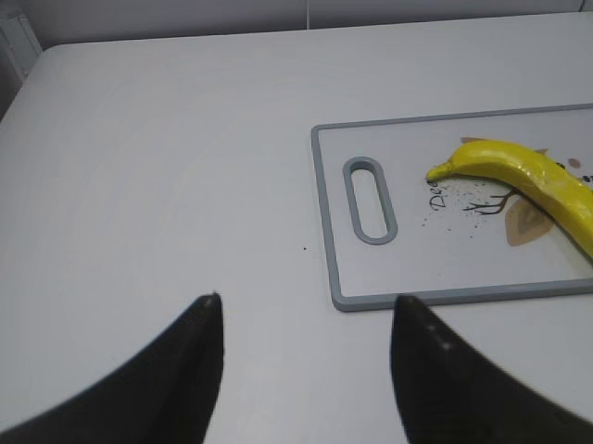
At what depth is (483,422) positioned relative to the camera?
66mm

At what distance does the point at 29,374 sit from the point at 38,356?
0.046ft

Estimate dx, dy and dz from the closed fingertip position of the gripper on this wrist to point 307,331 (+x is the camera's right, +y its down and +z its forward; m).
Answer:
(0.004, 0.064, 0.238)

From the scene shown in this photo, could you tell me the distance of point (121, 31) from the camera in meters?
0.658

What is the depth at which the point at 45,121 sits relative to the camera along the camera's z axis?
552 mm

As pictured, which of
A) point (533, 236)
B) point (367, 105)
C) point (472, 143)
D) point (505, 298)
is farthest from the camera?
point (367, 105)

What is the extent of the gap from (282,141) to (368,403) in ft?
0.943

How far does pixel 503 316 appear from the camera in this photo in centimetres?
35.7

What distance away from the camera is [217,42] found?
0.648 meters

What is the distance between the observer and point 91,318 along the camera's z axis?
14.83 inches

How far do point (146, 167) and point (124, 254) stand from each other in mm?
113

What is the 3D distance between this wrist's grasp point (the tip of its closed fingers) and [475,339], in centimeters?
27.0

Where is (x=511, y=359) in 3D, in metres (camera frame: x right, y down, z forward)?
(0.156, 0.110, 0.335)

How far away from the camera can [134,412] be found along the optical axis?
6.8cm

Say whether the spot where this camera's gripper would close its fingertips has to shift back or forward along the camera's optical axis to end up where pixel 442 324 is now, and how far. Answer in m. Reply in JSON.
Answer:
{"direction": "back", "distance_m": 0.019}

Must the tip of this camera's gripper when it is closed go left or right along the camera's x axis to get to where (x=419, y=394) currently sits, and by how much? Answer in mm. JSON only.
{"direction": "right", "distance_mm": 23}

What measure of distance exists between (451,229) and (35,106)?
515 millimetres

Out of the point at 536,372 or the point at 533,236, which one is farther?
the point at 533,236

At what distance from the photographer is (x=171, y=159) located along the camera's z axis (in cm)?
49.6

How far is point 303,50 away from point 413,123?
0.674ft

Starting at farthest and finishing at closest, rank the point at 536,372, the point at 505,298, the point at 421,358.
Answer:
1. the point at 505,298
2. the point at 536,372
3. the point at 421,358

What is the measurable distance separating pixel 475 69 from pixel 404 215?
0.260 metres

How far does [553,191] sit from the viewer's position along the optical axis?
1.309 ft

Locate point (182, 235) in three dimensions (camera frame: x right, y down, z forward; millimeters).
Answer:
(-109, 25, 427)

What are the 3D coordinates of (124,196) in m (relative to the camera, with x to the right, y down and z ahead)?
(-0.177, -0.012, 0.464)

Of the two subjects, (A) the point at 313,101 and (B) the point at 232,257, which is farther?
(A) the point at 313,101

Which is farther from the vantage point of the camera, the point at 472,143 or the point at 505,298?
the point at 472,143
